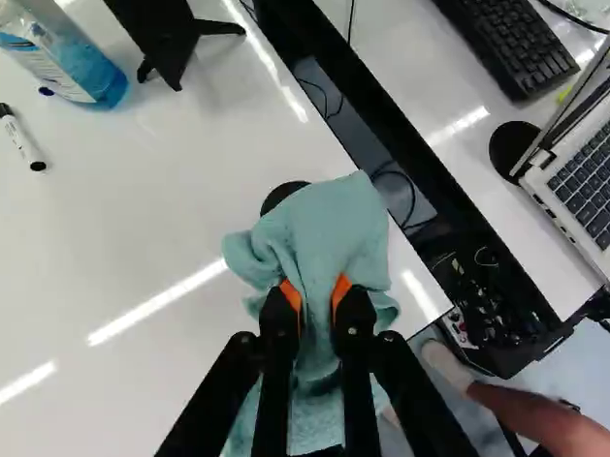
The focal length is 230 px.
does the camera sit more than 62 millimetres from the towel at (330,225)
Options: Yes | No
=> Yes
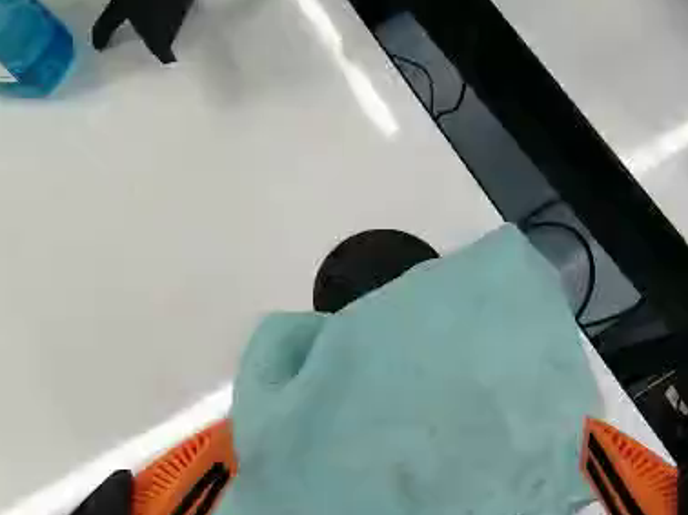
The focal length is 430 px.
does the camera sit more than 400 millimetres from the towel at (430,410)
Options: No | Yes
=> No
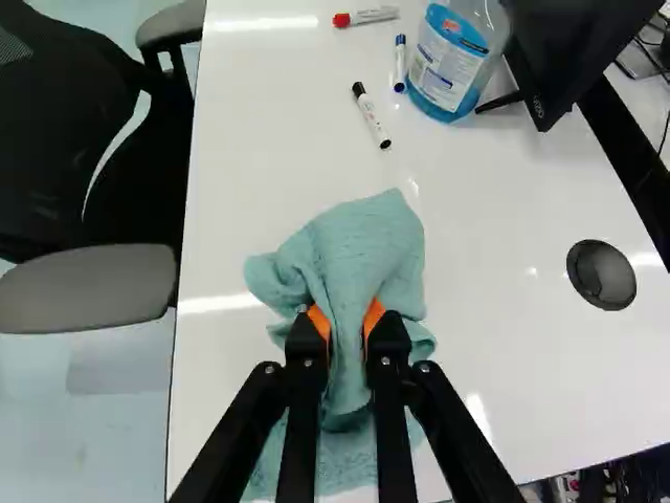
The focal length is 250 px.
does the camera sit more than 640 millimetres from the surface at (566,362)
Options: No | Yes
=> No
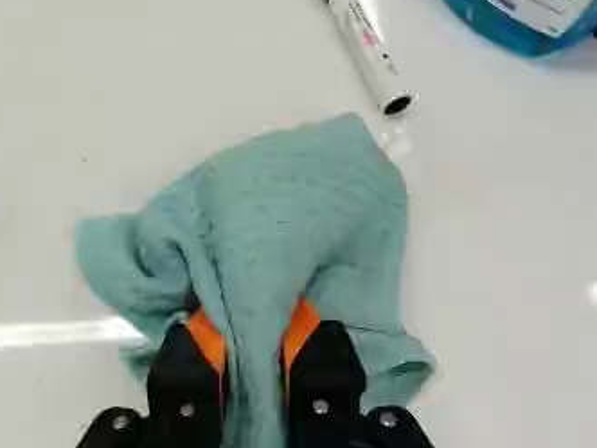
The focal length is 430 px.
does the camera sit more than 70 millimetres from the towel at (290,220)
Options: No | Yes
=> Yes
